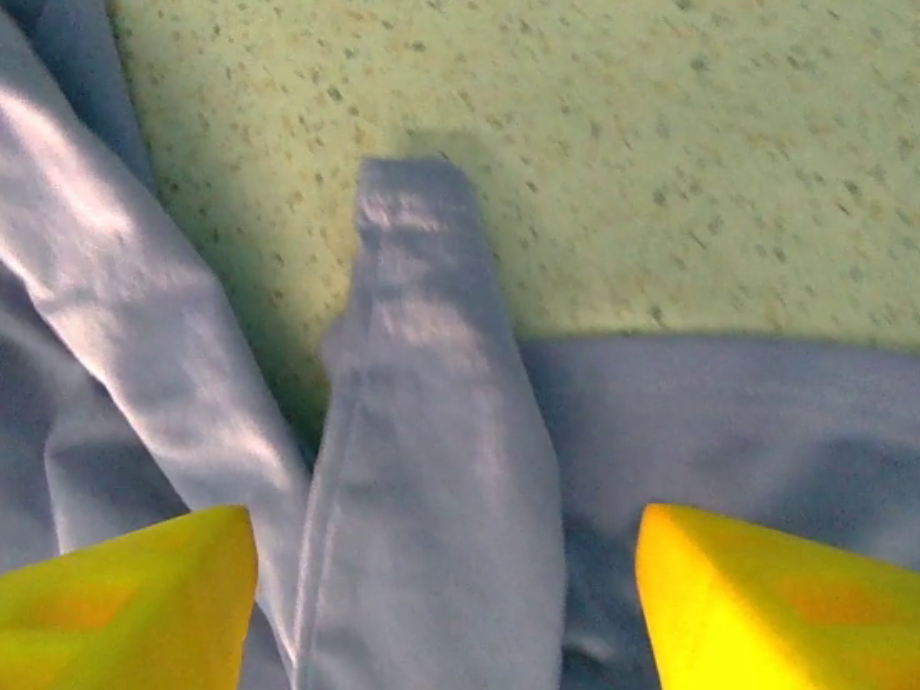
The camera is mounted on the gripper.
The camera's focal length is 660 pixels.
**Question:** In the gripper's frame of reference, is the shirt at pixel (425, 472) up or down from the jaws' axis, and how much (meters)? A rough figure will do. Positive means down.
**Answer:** 0.04

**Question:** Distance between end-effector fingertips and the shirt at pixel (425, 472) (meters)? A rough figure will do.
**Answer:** 0.07

